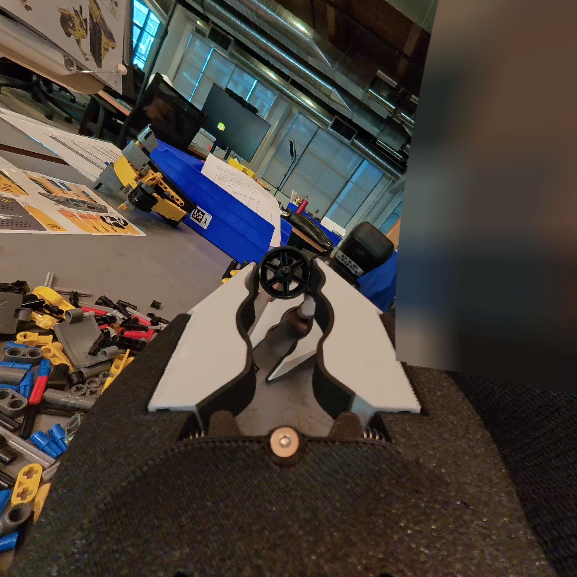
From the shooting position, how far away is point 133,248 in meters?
0.305

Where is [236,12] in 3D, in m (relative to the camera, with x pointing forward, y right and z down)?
(4.388, -0.950, -5.003)

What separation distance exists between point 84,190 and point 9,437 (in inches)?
14.15

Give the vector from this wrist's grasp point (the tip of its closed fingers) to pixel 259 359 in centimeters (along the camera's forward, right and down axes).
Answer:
(12.2, -3.3, 9.5)

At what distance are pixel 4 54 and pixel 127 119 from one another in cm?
185.9

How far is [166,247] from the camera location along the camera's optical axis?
1.181 ft

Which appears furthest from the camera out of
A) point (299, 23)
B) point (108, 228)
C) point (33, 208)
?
point (299, 23)

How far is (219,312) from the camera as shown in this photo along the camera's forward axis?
0.094 m

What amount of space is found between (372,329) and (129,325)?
0.633ft

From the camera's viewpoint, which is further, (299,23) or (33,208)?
(299,23)

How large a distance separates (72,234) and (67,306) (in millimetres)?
125

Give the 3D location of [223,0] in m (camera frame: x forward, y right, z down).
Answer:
(4.387, -1.185, -5.220)

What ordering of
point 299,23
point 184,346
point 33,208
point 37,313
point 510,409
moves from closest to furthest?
point 184,346 → point 37,313 → point 510,409 → point 33,208 → point 299,23

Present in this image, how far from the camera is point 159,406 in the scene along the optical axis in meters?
0.063

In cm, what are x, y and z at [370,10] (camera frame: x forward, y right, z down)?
(291.5, 99.3, -334.2)

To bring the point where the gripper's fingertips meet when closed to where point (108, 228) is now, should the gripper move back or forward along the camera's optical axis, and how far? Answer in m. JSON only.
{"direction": "forward", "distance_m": 0.154}

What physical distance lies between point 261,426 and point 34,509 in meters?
0.135

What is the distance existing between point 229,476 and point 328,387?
0.034m

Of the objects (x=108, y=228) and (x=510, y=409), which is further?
(x=108, y=228)

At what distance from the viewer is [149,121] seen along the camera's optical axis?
1705 mm

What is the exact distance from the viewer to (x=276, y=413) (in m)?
0.225

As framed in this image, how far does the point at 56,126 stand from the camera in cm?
262.9

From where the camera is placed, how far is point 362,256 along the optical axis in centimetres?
24.9

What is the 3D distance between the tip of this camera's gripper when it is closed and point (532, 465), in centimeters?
21.1

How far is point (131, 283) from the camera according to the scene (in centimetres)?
25.1

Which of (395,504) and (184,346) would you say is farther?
(184,346)

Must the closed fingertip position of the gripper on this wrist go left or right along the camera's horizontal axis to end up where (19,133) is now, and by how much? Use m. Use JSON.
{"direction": "left", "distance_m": 0.417}
